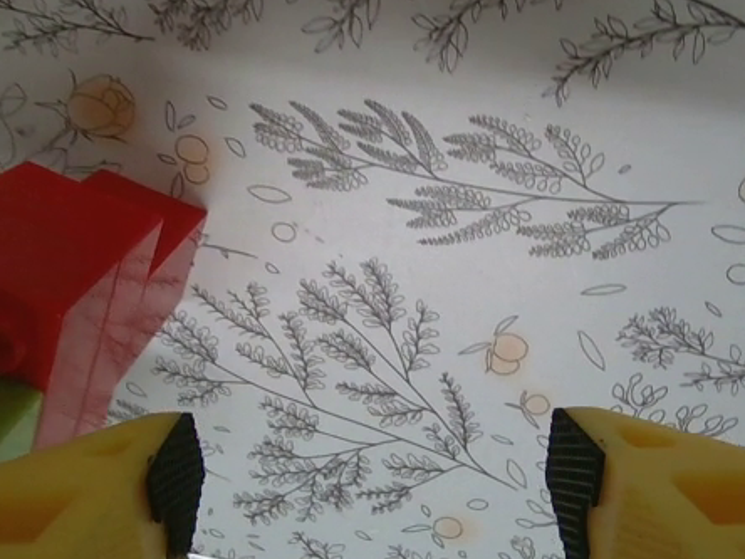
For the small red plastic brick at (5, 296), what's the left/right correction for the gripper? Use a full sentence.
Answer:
In the left-right direction, the small red plastic brick at (5, 296) is displaced from the claw by 6 centimeters left.
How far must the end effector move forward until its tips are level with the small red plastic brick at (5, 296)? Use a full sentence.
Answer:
The approach depth from the fingertips to the small red plastic brick at (5, 296) is about 2 centimeters.
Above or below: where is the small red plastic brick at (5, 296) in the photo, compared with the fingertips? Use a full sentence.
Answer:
In the photo, the small red plastic brick at (5, 296) is above the fingertips.
